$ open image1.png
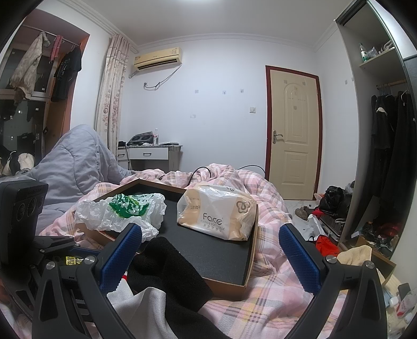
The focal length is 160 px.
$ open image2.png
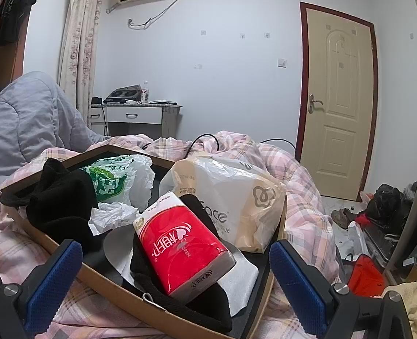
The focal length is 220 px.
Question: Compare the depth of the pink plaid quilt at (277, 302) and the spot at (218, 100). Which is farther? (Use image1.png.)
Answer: The spot at (218, 100) sits farther back.

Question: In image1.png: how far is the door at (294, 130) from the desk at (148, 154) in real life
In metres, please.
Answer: Approximately 2.05 m.

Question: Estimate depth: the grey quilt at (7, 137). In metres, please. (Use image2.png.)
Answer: About 0.37 m from the camera.

